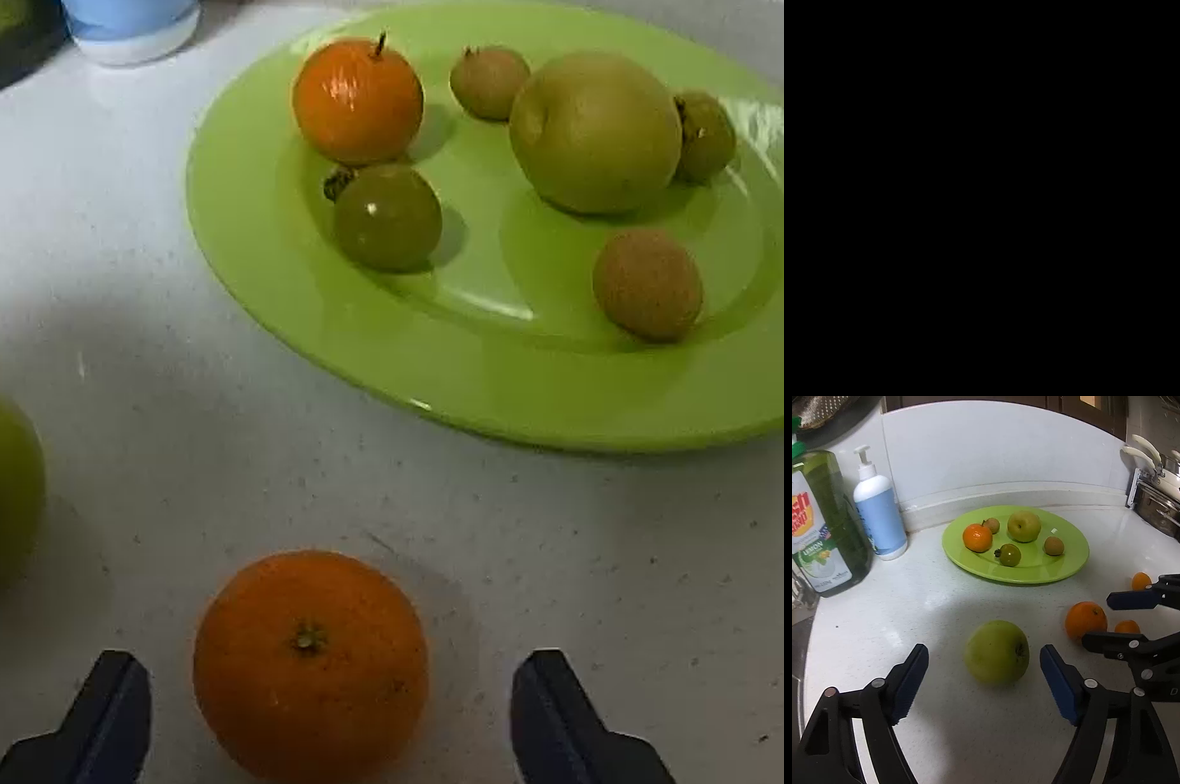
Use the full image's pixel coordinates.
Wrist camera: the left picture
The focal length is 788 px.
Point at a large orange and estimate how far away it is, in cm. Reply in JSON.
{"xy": [310, 668], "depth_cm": 12.0}
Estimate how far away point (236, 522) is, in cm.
17.5
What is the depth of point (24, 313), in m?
0.218
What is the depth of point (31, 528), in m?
0.156
